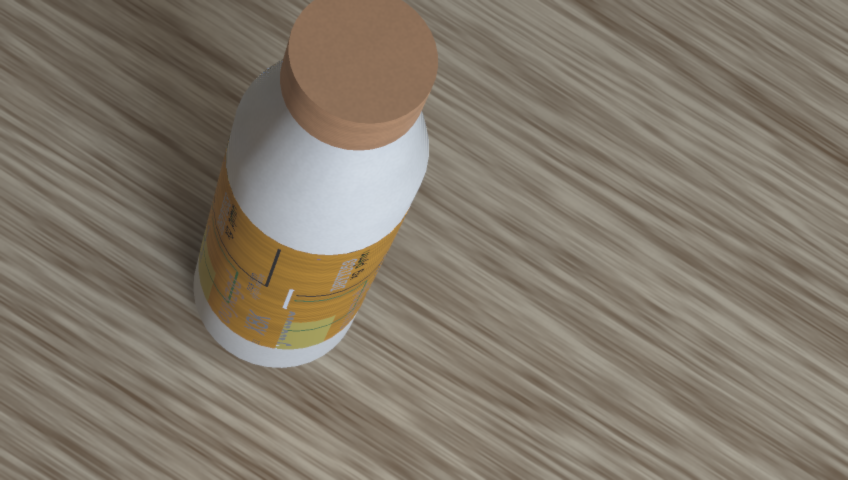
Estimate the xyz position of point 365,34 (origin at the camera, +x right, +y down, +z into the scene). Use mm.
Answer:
(-12, -41, 396)

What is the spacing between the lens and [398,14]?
399 millimetres

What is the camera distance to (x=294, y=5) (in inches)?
21.61

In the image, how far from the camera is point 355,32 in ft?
1.299

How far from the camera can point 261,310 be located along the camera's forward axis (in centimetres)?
47.4

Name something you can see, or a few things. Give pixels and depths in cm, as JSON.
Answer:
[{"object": "bottle", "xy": [316, 181], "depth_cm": 41.2}]

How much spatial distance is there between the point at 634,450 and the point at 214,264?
4.88 inches

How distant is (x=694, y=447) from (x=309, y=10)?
188mm

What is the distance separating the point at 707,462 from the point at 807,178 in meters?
0.091

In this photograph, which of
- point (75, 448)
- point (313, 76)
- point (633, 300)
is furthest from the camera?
point (633, 300)

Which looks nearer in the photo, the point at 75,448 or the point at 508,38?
the point at 75,448

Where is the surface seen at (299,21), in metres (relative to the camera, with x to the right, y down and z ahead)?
(-0.025, -0.043, 0.394)

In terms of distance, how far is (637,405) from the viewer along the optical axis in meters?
0.525

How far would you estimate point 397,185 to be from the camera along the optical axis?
421 millimetres

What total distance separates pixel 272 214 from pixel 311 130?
33 millimetres

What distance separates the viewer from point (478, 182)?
54.0 cm

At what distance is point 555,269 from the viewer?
21.07 inches

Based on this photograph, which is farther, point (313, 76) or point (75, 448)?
point (75, 448)
